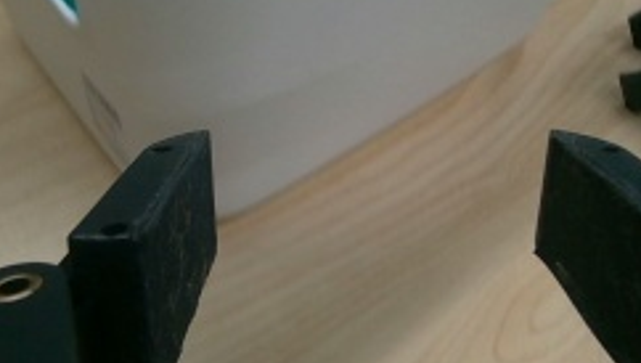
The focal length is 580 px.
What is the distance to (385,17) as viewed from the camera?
0.594 ft

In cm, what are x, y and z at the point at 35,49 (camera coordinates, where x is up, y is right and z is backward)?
(5.7, -12.1, -24.1)

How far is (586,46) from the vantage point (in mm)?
348

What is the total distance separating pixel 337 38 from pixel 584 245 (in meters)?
0.104

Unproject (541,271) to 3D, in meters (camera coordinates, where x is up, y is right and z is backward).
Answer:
(-0.039, 0.097, -0.253)

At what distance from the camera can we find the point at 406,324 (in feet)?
0.752

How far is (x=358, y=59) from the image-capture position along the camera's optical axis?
0.193 m

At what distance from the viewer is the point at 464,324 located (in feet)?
0.765

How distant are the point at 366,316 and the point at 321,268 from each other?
26mm

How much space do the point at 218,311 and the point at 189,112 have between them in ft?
0.280

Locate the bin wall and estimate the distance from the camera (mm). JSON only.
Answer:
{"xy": [292, 22], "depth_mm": 150}

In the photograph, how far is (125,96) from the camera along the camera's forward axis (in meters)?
0.170

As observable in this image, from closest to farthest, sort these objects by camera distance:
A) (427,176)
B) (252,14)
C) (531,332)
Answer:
(252,14), (531,332), (427,176)

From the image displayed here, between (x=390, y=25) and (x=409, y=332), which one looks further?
(x=409, y=332)

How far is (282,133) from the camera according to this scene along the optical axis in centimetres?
20.0

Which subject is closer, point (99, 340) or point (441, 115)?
point (99, 340)

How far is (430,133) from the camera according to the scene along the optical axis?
0.285 m

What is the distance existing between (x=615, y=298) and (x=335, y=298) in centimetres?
15.5
